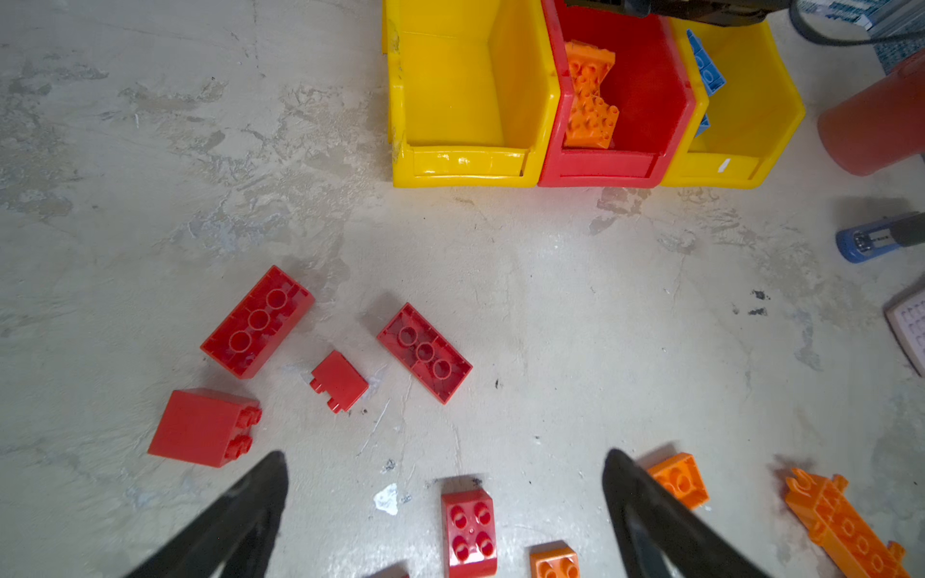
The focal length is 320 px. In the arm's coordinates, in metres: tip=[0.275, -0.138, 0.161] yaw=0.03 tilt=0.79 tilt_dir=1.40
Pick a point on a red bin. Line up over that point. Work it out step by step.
Red bin: at (647, 87)
Spot straight below the gripper: (399, 418)
Offset right in the picture ≈ 0.206 m
Offset up in the picture ≈ 0.258 m
Picture right, in the arm's axes = (cos(yaw), sin(yaw)) = (cos(0.03), sin(0.03)) = (1.000, 0.030)
Picture up, in the arm's axes = (-sin(yaw), cos(yaw)) = (-0.030, 1.000)
Move = offset right × picture right + offset up × picture up = 0.206 × (1.000, 0.030) + 0.258 × (-0.030, 1.000) = (0.198, 0.264) m
Goal = tip + move = (0.275, -0.138) + (0.198, 0.264) = (0.473, 0.126) m
Length of the move = √(0.198² + 0.264²) = 0.330 m
Lined up before moving (within 0.02 m)? 0.330 ≥ 0.02, so no
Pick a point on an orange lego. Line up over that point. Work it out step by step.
Orange lego: at (817, 502)
Spot straight below the gripper: (399, 418)
Offset right in the picture ≈ 0.330 m
Offset up in the picture ≈ -0.063 m
Picture right, in the arm's axes = (cos(yaw), sin(yaw)) = (cos(0.03), sin(0.03)) = (1.000, 0.030)
Picture up, in the arm's axes = (-sin(yaw), cos(yaw)) = (-0.030, 1.000)
Move = offset right × picture right + offset up × picture up = 0.330 × (1.000, 0.030) + (-0.063) × (-0.030, 1.000) = (0.332, -0.053) m
Goal = tip + move = (0.275, -0.138) + (0.332, -0.053) = (0.607, -0.191) m
Length of the move = √(0.332² + (-0.053)²) = 0.336 m
Lined up before moving (within 0.02 m)? 0.336 ≥ 0.02, so no
